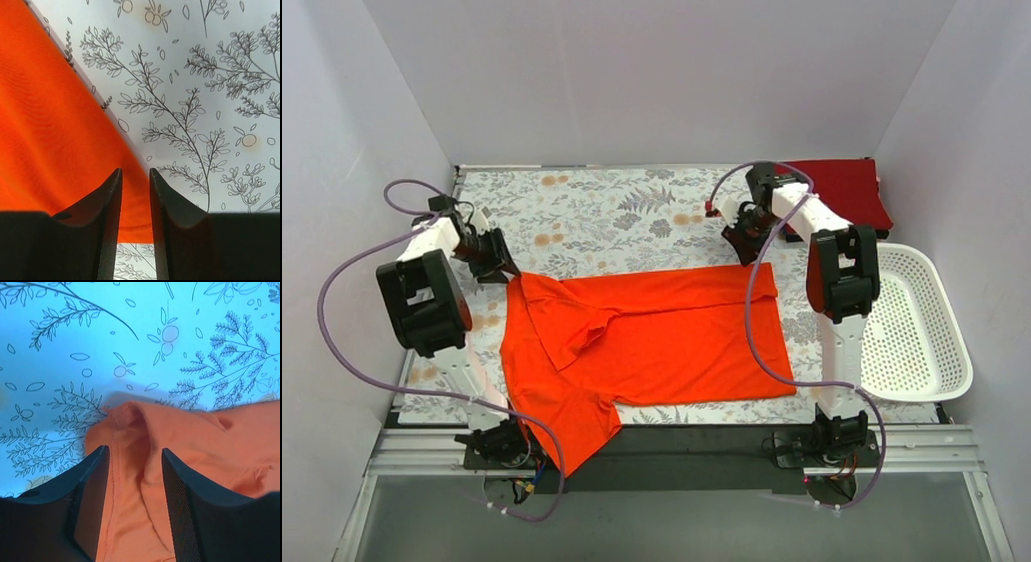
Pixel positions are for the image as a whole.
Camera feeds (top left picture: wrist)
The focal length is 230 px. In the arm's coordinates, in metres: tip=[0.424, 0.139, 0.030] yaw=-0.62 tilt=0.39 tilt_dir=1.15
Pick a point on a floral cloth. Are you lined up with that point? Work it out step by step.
Floral cloth: pixel (230, 87)
Spot straight below the gripper: (136, 161)
Error right in the image ≈ 0.055 m
Error up in the image ≈ 0.052 m
Image right, in the arm's axes = (cos(yaw), sin(yaw)) = (cos(-0.62), sin(-0.62)) = (0.814, -0.581)
Image up, in the arm's axes = (-sin(yaw), cos(yaw)) = (0.581, 0.814)
Move = error right × image right + error up × image up = 0.055 × (0.814, -0.581) + 0.052 × (0.581, 0.814) = (0.075, 0.010) m
New position = tip + move = (0.424, 0.139) + (0.075, 0.010) = (0.499, 0.149) m
Length of the move = √(0.075² + 0.010²) = 0.076 m
Lined up (within 0.02 m)? 0.076 ≥ 0.02, so no
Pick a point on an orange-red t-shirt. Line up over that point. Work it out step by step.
Orange-red t-shirt: pixel (14, 128)
Spot straight below the gripper: (136, 161)
Error right in the image ≈ -0.084 m
Error up in the image ≈ 0.023 m
Image right, in the arm's axes = (cos(yaw), sin(yaw)) = (cos(-0.62), sin(-0.62)) = (0.814, -0.581)
Image up, in the arm's axes = (-sin(yaw), cos(yaw)) = (0.581, 0.814)
Move = error right × image right + error up × image up = -0.084 × (0.814, -0.581) + 0.023 × (0.581, 0.814) = (-0.055, 0.068) m
New position = tip + move = (0.424, 0.139) + (-0.055, 0.068) = (0.369, 0.207) m
Length of the move = √((-0.055)² + 0.068²) = 0.087 m
Lined up to begin with (within 0.02 m)? 0.087 ≥ 0.02, so no
